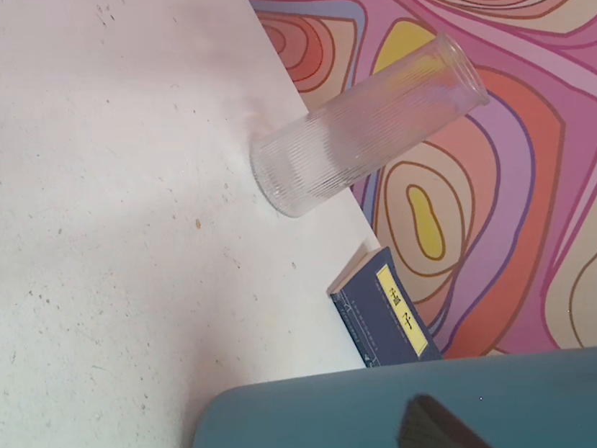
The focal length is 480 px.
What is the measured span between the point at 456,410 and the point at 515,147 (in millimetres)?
469

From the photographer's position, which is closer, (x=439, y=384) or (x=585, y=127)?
(x=439, y=384)

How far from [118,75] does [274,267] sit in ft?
0.708

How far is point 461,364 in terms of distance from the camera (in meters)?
0.267

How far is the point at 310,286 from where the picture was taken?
505 millimetres

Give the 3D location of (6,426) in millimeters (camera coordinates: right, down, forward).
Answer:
(-143, 94, 223)

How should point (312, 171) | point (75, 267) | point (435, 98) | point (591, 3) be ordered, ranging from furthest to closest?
point (591, 3) → point (312, 171) → point (435, 98) → point (75, 267)

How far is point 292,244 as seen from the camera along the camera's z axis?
0.507 m

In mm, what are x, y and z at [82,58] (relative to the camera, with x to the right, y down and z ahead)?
(-173, -125, 352)

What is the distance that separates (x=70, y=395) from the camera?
25.7 centimetres

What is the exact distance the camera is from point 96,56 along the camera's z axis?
1.197 ft

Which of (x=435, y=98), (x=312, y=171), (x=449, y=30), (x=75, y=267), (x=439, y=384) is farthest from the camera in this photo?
(x=449, y=30)

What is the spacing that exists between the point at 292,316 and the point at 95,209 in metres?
0.213

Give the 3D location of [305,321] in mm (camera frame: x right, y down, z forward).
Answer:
(1, 80, 473)

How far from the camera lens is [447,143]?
2.214 feet

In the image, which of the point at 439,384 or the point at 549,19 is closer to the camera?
the point at 439,384

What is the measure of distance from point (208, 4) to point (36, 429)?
18.86 inches

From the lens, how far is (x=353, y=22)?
2.230ft

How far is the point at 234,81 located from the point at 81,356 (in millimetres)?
358

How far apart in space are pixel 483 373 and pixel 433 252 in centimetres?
47.3

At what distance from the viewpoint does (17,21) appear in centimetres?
30.8

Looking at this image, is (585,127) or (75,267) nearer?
(75,267)

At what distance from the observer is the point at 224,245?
417 millimetres
